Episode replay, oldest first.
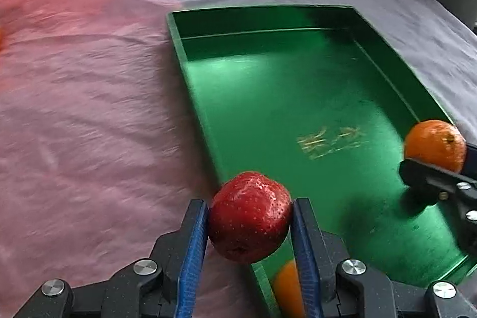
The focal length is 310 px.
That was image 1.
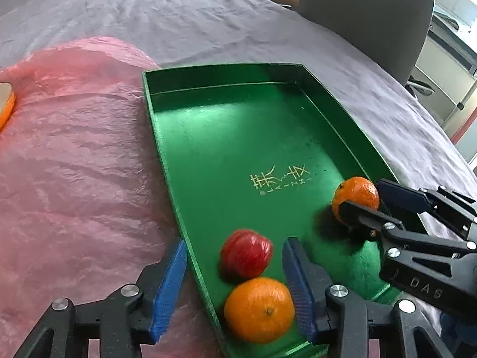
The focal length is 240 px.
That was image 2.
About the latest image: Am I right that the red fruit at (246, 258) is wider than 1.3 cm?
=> yes
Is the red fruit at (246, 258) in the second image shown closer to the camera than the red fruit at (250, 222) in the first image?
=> no
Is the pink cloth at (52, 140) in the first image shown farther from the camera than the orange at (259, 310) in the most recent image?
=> yes
